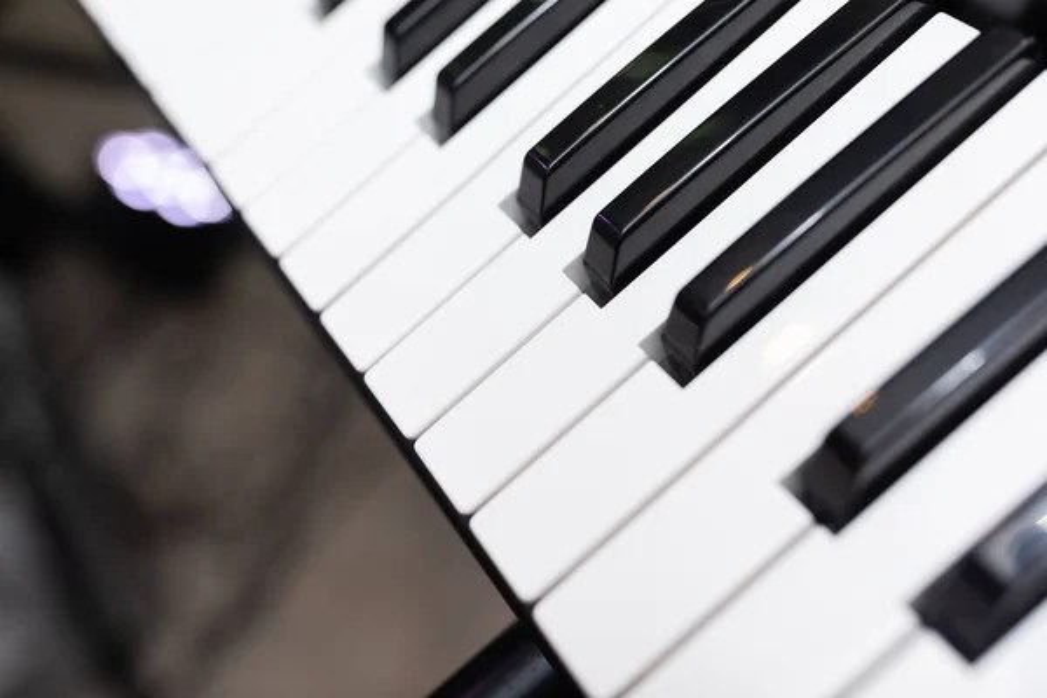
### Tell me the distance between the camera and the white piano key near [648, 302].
around 10.6 inches

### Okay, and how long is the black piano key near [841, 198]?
around 3.3 inches

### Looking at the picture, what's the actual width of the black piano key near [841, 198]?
around 0.5 inches

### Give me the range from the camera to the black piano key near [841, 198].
around 10.2 inches

